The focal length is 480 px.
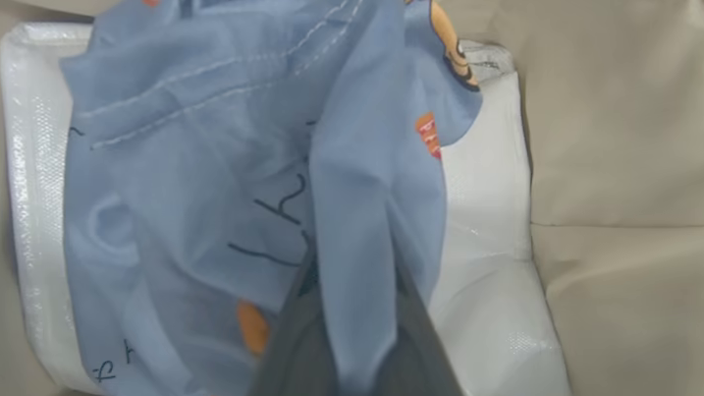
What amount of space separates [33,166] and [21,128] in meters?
0.017

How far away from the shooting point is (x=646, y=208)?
7.34 inches

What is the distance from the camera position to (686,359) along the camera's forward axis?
170 millimetres

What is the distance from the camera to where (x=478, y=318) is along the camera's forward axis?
0.843 ft

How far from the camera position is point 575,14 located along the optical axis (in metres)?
0.183

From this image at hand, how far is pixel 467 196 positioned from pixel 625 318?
98mm

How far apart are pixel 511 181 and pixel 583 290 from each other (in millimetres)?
66

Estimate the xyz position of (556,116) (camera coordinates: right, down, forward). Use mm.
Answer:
(95, -38, 220)

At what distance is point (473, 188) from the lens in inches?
10.35

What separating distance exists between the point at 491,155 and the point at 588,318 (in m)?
0.093

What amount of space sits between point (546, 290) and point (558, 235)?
0.094 feet

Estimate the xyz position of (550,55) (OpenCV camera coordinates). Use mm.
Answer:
(89, -64, 209)

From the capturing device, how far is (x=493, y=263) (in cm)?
26.2

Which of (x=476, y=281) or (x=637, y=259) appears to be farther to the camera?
(x=476, y=281)

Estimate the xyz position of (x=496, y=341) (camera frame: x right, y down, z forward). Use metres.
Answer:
(0.073, 0.073, 0.246)

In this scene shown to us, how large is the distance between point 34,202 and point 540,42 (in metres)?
0.236

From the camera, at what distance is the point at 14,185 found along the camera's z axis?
0.701 feet

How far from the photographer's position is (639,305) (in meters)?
0.189

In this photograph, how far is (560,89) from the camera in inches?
8.39
